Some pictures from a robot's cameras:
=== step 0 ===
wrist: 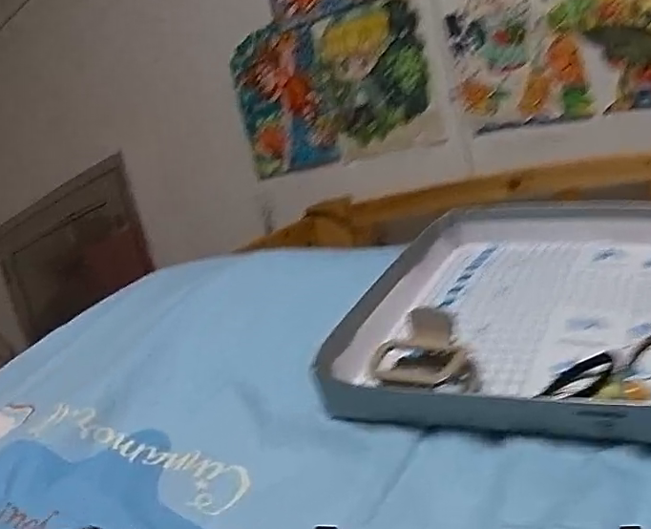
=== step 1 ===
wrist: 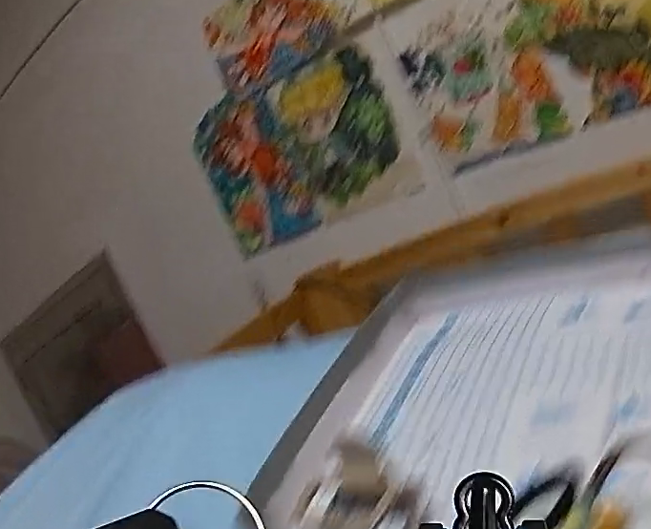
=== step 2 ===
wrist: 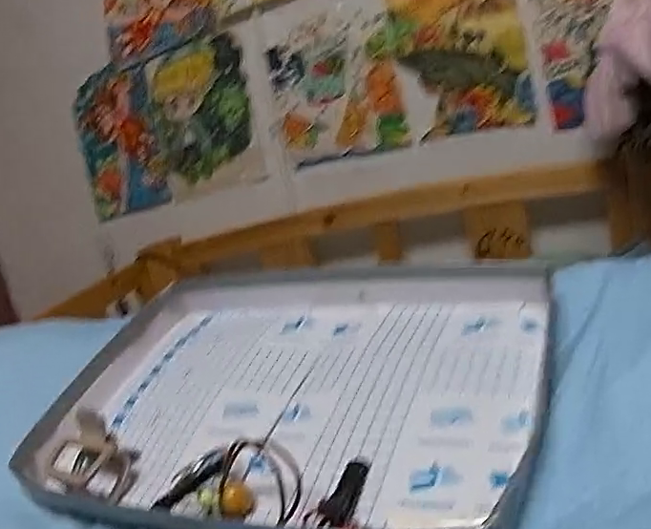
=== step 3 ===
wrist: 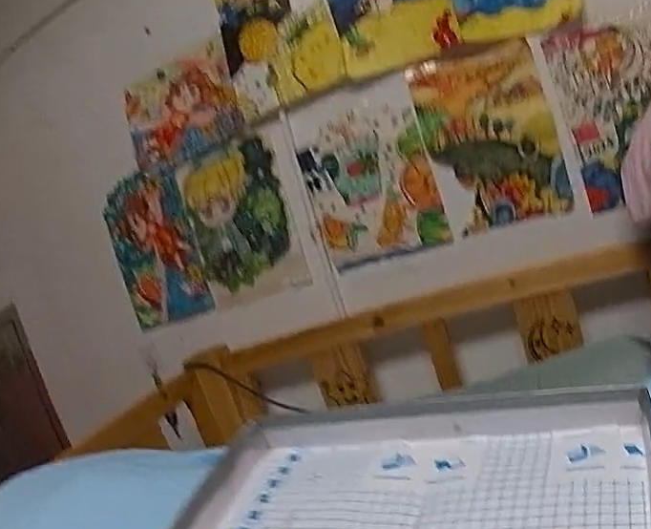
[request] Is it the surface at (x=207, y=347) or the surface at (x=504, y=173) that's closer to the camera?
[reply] surface at (x=504, y=173)
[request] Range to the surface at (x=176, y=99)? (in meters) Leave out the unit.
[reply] 1.346
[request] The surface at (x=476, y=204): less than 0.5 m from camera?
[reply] No
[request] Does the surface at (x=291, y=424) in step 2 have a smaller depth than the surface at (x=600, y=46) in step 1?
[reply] Yes
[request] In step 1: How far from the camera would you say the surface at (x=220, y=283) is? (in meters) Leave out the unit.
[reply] 1.527
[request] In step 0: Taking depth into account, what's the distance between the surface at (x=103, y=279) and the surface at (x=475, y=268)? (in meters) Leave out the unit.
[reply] 1.691
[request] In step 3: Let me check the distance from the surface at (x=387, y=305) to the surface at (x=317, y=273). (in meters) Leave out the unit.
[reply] 0.172
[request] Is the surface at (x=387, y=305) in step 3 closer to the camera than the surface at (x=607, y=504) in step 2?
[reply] No
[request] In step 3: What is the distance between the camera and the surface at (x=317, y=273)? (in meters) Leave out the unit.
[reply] 1.287
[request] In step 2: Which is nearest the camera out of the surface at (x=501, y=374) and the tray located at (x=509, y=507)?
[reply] tray located at (x=509, y=507)
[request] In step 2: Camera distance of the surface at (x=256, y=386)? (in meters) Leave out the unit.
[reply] 0.411
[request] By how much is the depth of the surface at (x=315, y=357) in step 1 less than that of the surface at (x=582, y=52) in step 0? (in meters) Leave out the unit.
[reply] 0.595
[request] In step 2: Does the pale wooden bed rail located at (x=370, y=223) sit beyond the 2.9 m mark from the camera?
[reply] No
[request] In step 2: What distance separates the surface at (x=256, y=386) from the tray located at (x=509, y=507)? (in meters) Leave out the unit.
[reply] 0.228
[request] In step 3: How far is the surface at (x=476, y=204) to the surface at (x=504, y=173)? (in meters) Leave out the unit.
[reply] 0.084
